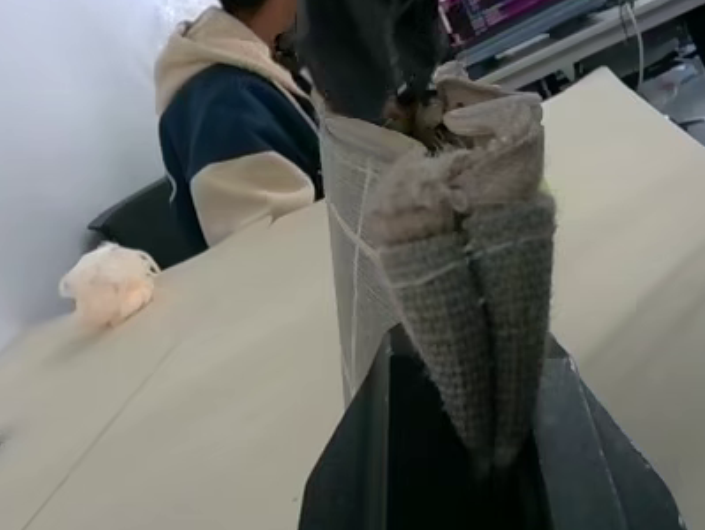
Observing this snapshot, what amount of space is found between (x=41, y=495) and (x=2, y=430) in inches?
7.22

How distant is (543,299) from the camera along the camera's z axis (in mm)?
65

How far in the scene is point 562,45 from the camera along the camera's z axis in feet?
3.928

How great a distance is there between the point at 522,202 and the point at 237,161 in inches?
32.07

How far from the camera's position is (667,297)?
27.0cm

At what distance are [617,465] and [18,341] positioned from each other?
90.2 centimetres

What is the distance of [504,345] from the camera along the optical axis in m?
0.063

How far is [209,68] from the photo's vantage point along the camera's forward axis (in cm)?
94.2

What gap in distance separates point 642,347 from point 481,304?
210 millimetres

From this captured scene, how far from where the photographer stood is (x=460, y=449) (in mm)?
64

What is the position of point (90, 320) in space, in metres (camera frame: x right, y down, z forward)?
(-0.245, 0.054, 0.675)

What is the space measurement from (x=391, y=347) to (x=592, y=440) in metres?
0.023

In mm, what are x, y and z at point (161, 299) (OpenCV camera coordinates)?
(-187, 35, 703)

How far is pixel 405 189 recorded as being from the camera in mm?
63

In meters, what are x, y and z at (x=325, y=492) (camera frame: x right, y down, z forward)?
(-0.002, 0.020, 0.062)

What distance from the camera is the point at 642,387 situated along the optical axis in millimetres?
227

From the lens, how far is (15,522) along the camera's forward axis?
14.77 inches
